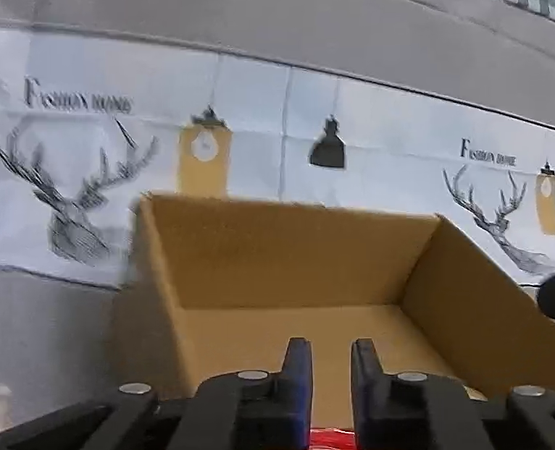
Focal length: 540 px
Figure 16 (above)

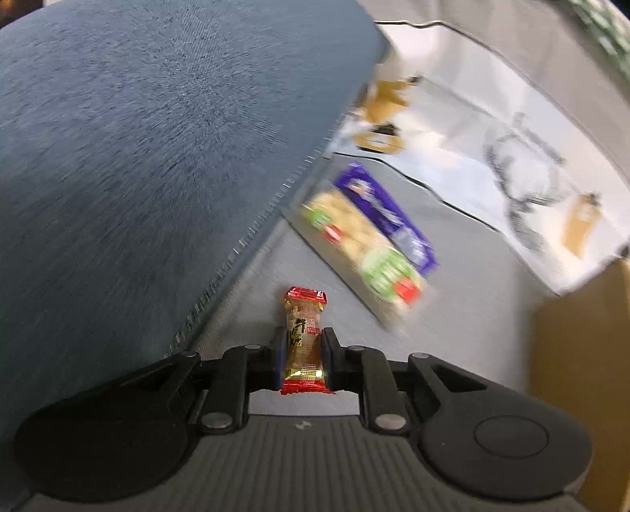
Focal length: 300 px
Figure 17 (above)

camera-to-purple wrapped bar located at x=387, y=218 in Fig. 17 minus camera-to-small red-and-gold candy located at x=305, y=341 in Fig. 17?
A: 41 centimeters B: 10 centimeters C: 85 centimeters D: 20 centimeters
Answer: B
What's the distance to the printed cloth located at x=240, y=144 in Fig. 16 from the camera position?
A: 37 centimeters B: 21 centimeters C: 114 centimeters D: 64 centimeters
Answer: D
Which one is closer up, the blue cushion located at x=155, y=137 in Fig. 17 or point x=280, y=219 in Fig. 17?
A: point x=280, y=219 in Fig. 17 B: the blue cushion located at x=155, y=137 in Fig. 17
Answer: B
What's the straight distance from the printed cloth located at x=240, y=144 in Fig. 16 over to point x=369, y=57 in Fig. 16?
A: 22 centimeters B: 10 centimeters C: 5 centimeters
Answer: A
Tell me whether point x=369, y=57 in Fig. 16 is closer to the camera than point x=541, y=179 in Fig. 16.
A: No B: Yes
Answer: B
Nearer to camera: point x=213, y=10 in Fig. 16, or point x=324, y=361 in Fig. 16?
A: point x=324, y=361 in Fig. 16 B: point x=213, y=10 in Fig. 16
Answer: A
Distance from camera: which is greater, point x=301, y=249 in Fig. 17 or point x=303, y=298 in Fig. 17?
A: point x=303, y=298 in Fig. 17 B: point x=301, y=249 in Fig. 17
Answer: B
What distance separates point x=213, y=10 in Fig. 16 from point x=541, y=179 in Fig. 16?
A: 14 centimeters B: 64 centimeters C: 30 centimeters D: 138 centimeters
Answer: B
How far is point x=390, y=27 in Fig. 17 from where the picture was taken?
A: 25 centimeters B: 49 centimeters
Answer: A
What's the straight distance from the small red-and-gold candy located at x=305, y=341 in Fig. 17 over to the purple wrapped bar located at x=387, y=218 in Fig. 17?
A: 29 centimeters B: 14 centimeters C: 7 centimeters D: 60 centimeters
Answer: B
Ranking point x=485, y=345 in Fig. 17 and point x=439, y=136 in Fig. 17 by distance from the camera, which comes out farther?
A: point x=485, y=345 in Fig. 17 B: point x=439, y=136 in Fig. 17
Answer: B
